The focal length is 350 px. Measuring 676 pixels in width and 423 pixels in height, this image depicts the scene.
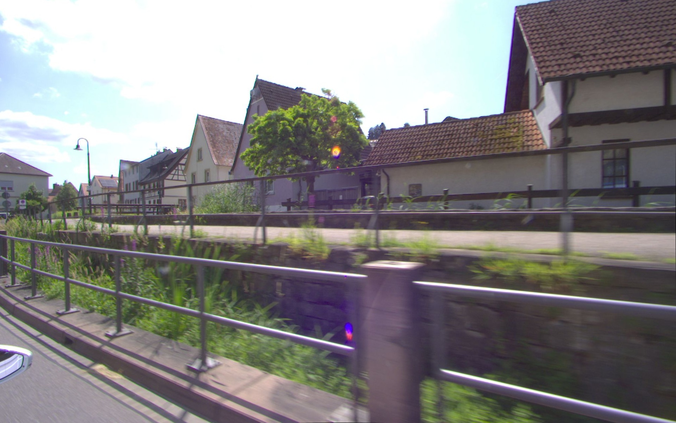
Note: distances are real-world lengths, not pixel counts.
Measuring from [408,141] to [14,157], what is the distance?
7779 centimetres

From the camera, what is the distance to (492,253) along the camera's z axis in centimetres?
343

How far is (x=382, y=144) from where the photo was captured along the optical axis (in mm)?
15290

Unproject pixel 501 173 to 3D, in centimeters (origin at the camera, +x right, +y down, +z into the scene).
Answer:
(585, -152, 1239)

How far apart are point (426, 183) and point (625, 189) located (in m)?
6.16

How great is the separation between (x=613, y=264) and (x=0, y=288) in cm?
988

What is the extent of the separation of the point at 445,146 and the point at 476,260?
36.0 ft

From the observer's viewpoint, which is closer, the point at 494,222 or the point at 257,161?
the point at 494,222

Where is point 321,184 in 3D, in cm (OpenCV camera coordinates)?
(-118, -230, 2449)

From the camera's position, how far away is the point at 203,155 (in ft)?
134

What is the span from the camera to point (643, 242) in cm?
397

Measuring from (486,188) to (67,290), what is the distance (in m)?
12.4

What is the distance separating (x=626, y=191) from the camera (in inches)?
358

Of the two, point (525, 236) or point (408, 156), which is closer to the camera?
point (525, 236)

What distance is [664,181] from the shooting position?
10.1 meters

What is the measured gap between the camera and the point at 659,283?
256 cm

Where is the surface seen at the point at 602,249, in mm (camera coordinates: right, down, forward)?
(2639, 302, 3452)

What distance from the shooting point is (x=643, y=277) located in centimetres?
261

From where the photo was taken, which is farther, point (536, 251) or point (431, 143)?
point (431, 143)

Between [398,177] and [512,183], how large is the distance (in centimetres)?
425

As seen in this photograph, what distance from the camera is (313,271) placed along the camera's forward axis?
4518 millimetres

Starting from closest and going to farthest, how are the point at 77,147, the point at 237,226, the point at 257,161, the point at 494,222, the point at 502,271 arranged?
1. the point at 502,271
2. the point at 494,222
3. the point at 237,226
4. the point at 257,161
5. the point at 77,147

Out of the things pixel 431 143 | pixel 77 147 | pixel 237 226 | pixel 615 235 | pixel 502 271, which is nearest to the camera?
pixel 502 271
